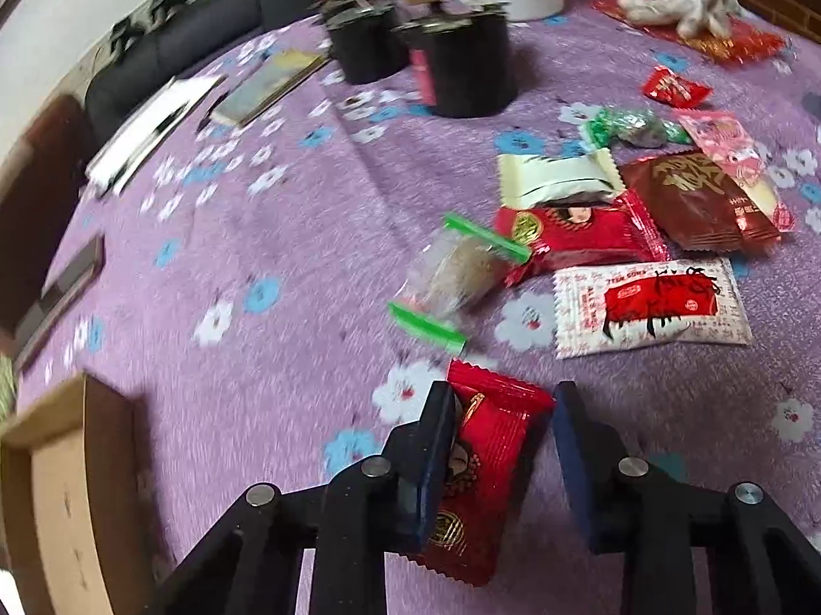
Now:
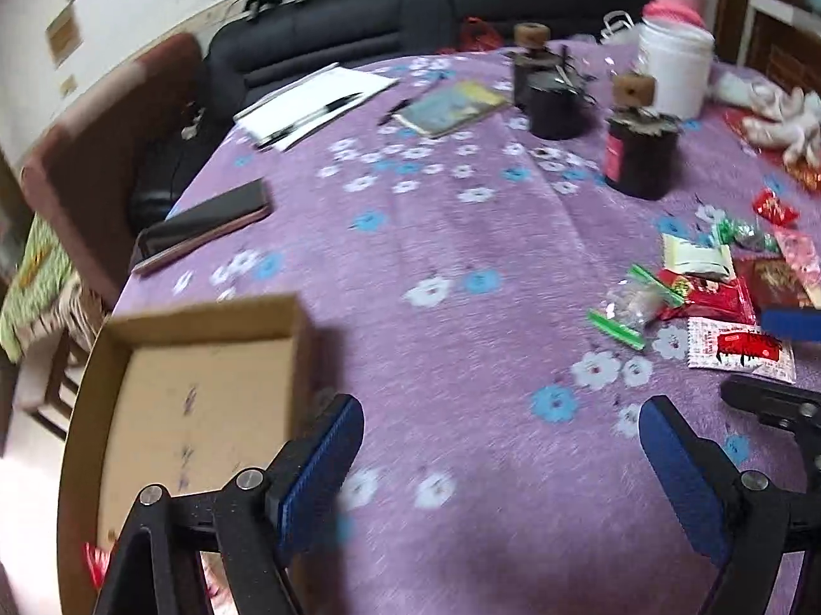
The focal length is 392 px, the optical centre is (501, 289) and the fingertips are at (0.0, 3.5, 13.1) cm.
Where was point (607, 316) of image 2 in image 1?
[410, 306]
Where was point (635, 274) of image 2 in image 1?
[451, 229]
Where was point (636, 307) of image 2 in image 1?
[448, 283]
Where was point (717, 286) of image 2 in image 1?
[590, 212]
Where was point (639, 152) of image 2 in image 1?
[445, 56]
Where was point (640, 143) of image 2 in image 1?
[445, 45]
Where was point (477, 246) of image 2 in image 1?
[259, 247]
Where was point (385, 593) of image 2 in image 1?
out of view
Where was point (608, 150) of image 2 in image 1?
[417, 69]
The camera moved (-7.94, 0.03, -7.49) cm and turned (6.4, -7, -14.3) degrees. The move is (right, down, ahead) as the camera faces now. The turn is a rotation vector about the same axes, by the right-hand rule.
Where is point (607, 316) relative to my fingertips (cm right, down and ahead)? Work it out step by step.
In image 1: (410, 306)
Lens distortion: small
Without the rotation = (410, 306) rotated by (-6.4, 7, 14.3) degrees = (452, 332)
Shift in x = 452 − 607 = -155 px
Pixels from centre = 452 − 501 = -49 px
Depth = (focal length × move right − pixels from centre × move ahead) ÷ shift = (392 × (-7.94) − (-49) × (-7.49)) ÷ (-155) = (-3112.48 − 367.01) ÷ (-155) = -3479.49 ÷ (-155) = 22.4 cm
Right of the camera ≈ 6.3 cm
Down from the camera ≈ 1.6 cm
From the fingertips = (right, down, depth) − fingertips = (6.3, 1.6, 22.4) − (0.0, 3.5, 13.1) = (6.3, -1.9, 9.3) cm
Would closing now pinch that exact spot? no
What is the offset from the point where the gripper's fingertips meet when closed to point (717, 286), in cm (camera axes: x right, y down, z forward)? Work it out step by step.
In image 1: (590, 212)
Lens distortion: too large to triangulate
Depth by eye ≈ 21.8 cm
Right of the camera ≈ 13.5 cm
Down from the camera ≈ -0.2 cm
From the fingertips = (right, down, depth) − fingertips = (13.5, -0.2, 21.8) − (0.0, 3.5, 13.1) = (13.5, -3.7, 8.7) cm
Would closing now pinch that exact spot? no
